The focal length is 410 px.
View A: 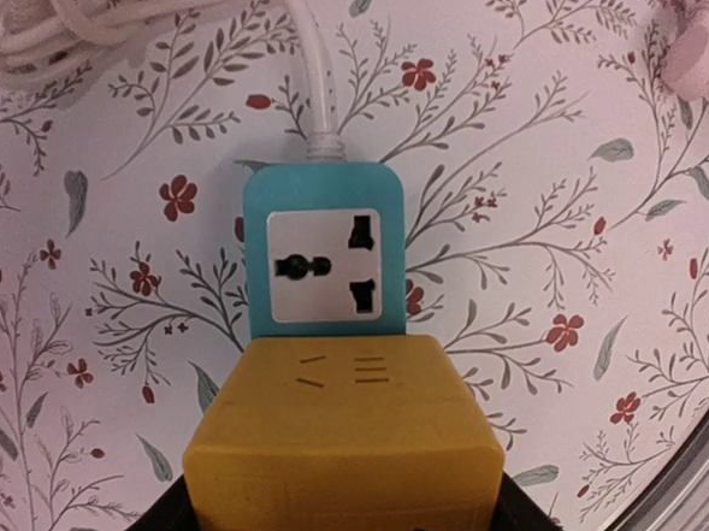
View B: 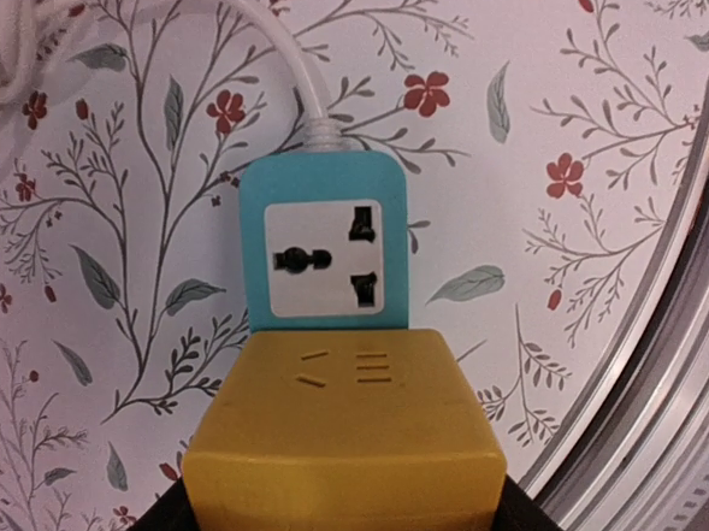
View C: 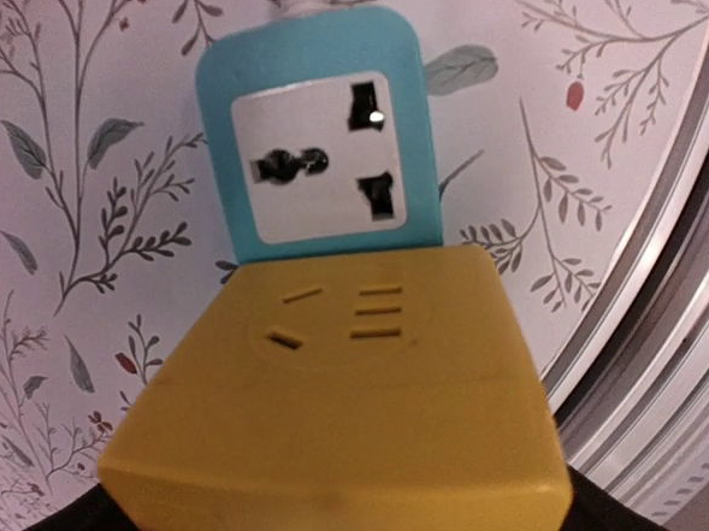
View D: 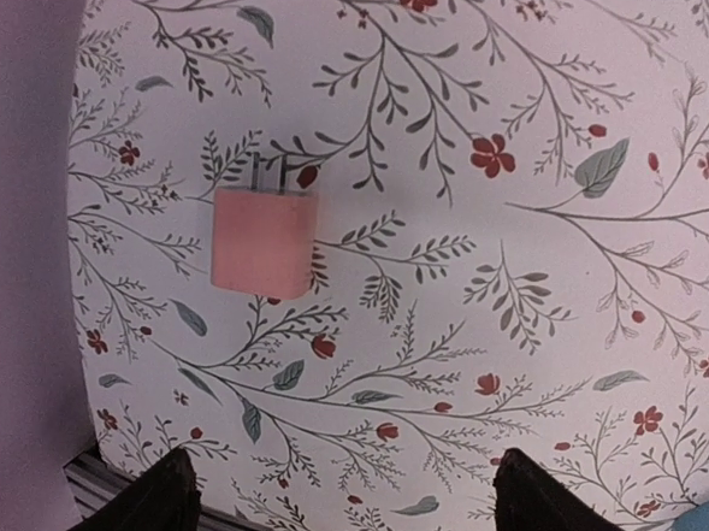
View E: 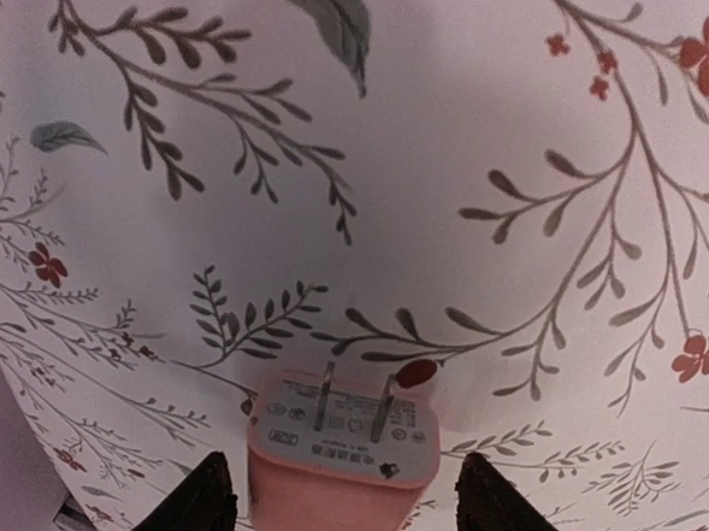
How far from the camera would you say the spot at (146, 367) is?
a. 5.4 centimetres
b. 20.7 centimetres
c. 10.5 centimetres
c.
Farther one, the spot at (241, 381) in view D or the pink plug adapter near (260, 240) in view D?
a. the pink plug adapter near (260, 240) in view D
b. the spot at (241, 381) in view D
b.
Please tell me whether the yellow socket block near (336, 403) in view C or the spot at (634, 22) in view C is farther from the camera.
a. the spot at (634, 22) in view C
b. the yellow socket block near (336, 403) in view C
a.
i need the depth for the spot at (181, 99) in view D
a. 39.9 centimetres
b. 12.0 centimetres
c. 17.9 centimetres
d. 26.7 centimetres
c.
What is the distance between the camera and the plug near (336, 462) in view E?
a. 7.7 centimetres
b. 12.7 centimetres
a.
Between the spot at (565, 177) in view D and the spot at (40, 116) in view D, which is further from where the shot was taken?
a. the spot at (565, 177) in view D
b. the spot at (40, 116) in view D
b.
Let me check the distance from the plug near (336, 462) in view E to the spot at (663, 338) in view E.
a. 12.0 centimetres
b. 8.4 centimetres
b.
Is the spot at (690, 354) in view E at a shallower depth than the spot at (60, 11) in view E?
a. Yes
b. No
b.
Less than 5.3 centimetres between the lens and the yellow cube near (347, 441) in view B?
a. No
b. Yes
a.
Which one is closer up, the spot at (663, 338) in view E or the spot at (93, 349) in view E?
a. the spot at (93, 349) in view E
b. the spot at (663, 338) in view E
b.
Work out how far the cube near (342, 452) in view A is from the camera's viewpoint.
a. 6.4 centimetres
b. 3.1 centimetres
a.
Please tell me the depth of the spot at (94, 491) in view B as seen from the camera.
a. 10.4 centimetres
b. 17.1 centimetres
b.
